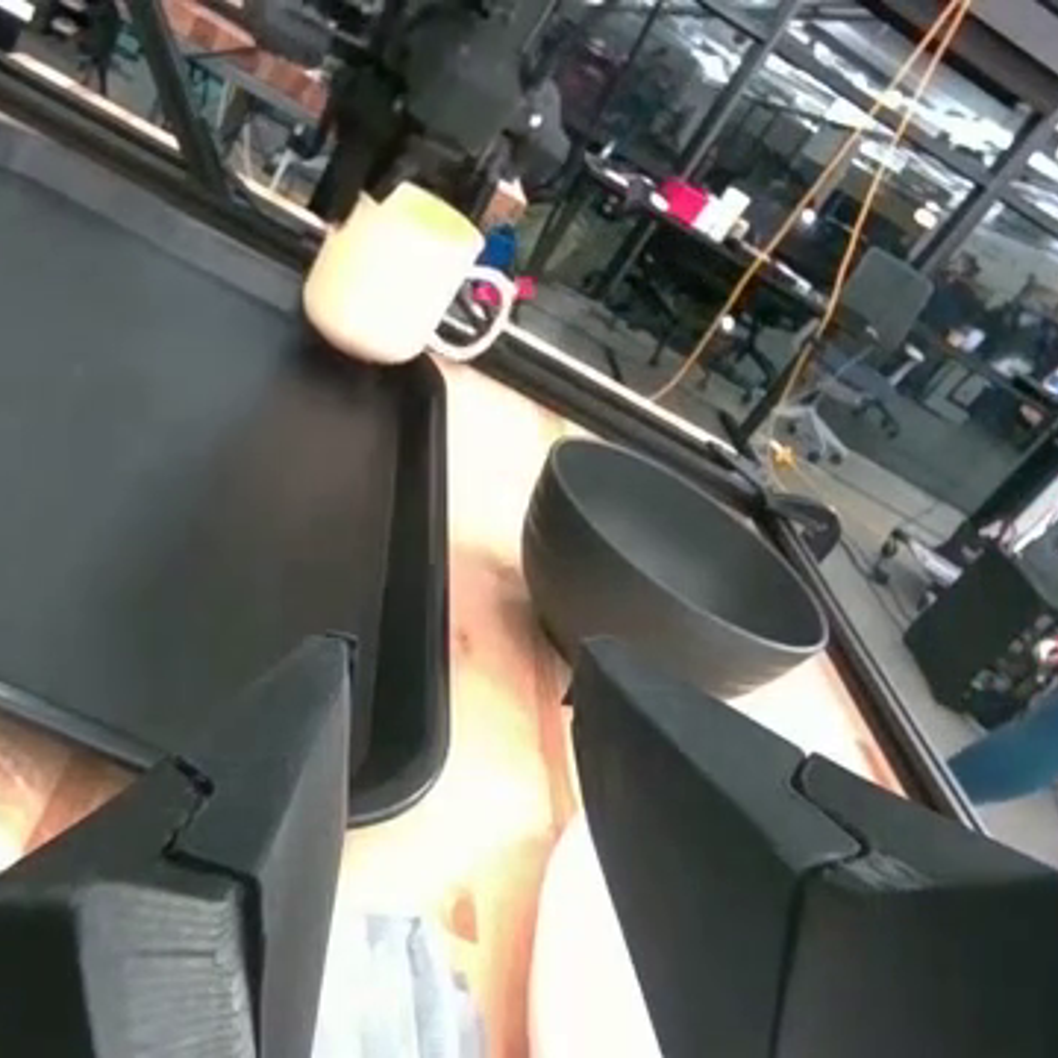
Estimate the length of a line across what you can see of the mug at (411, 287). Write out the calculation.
Actual size ~ 10.2 cm
Edge pixels: (351, 353), (470, 223)
Size in the image = sqrt((470 - 351)**2 + (353 - 223)**2) = 176 px
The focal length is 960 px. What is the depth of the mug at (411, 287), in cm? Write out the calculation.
Depth = focal length * actual size / size in the image = 960 * 10.2 / 176 = 55.6 cm
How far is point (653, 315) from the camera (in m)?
4.093
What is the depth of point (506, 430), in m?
0.673
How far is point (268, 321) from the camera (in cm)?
61.1
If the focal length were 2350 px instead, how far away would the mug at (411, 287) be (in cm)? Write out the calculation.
Depth = focal length * actual size / size in the image = 2350 * 10.2 / 176 = 136.2 cm
